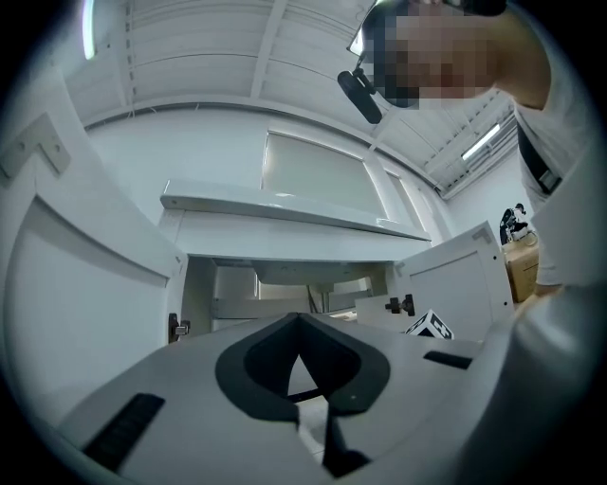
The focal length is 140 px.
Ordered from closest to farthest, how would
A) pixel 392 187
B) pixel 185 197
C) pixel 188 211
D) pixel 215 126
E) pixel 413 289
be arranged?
pixel 185 197 < pixel 188 211 < pixel 413 289 < pixel 215 126 < pixel 392 187

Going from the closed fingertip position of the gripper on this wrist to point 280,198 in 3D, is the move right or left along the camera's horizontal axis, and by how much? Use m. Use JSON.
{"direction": "left", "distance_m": 0.055}

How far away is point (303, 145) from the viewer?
1645 millimetres

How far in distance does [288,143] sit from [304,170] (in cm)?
52.4

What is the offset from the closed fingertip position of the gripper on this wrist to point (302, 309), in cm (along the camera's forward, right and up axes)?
(54.8, -0.8, -27.0)

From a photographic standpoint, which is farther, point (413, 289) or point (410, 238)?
point (410, 238)

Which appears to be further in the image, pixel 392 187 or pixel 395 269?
pixel 392 187

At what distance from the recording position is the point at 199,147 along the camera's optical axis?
0.910 m

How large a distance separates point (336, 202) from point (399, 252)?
3.402ft

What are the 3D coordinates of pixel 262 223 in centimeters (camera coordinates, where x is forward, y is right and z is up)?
(29.2, -8.4, 4.2)

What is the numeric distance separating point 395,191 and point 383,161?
0.790 m

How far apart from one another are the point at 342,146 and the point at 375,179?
2.243 ft

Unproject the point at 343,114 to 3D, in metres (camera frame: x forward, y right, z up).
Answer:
(1.610, 0.605, 1.879)

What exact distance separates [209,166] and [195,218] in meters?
0.934

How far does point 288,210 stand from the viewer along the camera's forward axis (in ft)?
0.959

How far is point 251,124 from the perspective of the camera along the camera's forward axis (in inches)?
50.11

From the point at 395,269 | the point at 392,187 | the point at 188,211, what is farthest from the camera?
the point at 392,187

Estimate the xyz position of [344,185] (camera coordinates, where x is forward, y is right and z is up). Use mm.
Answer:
(1542, 491, 669)

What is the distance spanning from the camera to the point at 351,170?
1.764 meters

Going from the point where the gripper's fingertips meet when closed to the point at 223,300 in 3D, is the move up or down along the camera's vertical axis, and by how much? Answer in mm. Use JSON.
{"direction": "down", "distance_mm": 201}

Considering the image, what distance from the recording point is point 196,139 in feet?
3.071

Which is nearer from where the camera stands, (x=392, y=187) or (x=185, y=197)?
(x=185, y=197)

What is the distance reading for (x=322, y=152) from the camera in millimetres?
1715

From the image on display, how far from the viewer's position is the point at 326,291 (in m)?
0.550

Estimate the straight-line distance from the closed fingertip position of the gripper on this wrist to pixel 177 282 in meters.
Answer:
0.218

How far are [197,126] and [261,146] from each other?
76.5 cm

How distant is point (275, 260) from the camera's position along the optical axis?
27.6 centimetres
